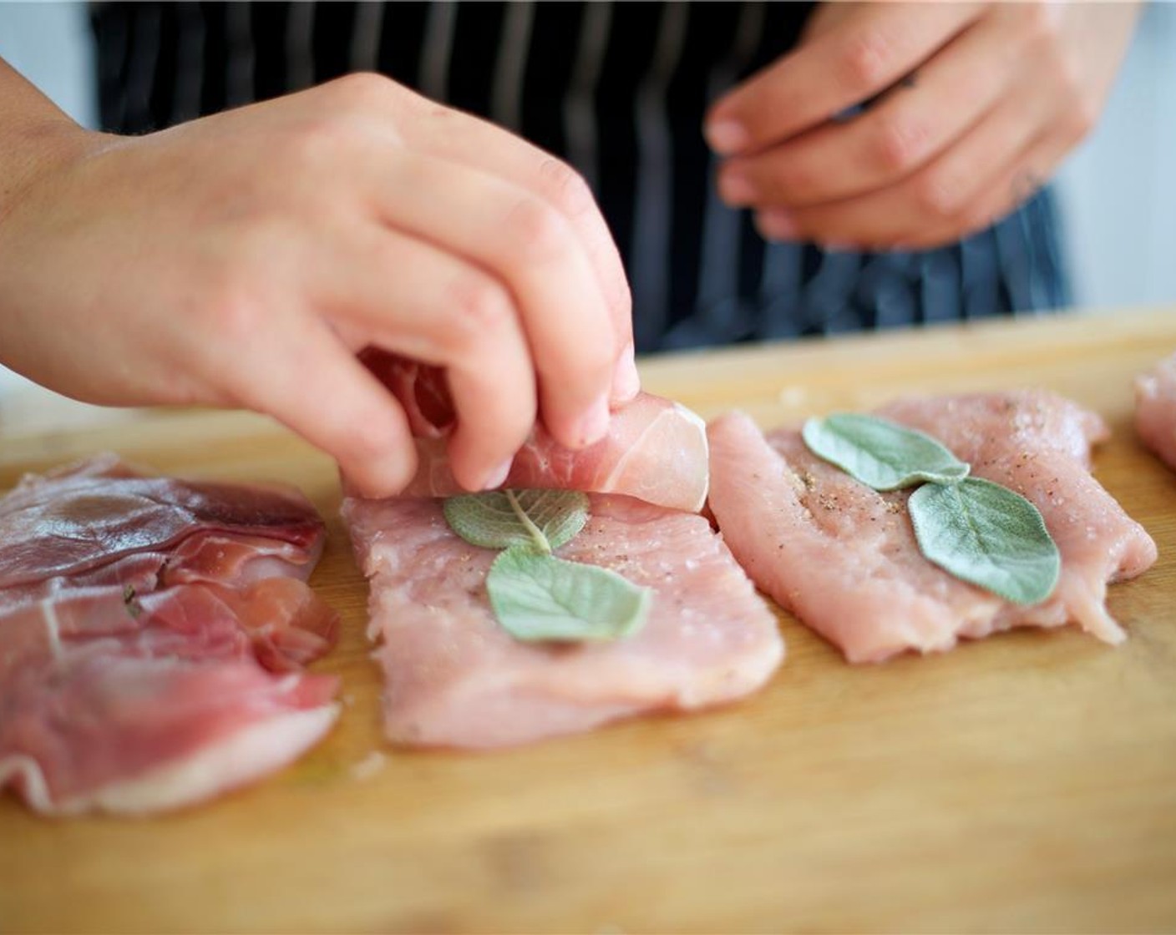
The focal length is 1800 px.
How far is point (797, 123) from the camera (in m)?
0.517
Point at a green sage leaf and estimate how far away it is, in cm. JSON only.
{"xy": [881, 452], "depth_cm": 44.4}
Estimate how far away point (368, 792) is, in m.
0.356
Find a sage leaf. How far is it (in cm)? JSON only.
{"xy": [562, 598], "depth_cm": 38.3}
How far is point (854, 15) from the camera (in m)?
0.509
